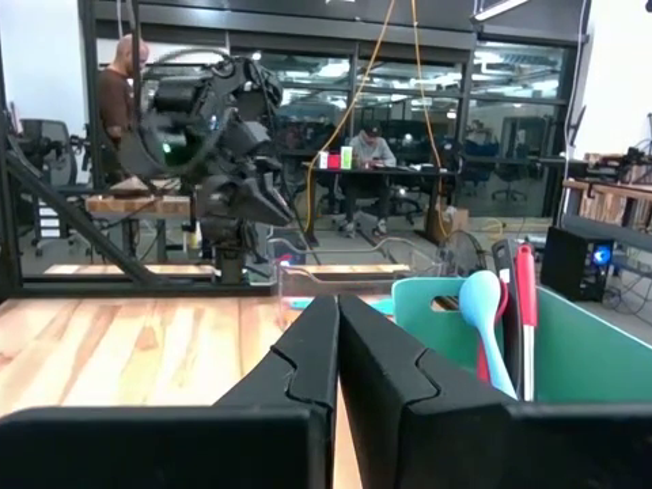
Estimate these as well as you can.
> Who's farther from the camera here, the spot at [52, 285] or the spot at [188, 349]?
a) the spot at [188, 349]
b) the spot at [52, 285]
b)
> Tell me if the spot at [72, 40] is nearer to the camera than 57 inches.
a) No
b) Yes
a)
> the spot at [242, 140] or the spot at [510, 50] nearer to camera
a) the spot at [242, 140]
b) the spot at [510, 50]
a)
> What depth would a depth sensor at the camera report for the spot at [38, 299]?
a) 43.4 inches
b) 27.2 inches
b)
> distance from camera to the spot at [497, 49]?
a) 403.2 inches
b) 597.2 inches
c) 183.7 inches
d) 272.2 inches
c)
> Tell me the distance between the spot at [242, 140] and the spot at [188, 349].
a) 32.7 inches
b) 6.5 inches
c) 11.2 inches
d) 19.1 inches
c)
